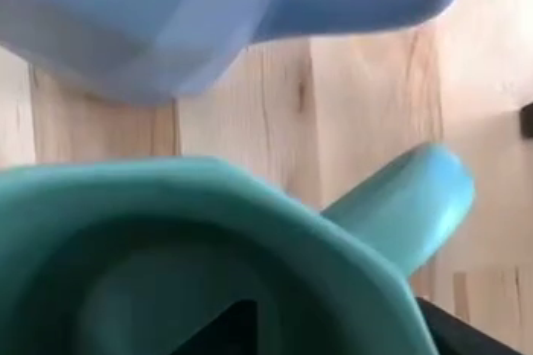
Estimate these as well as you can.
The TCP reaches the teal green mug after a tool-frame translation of 5.8 centimeters to the left, 1.2 centimeters up and 0.4 centimeters back.
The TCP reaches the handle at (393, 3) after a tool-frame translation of 1.3 centimeters to the right, 6.5 centimeters up and 2.4 centimeters forward.
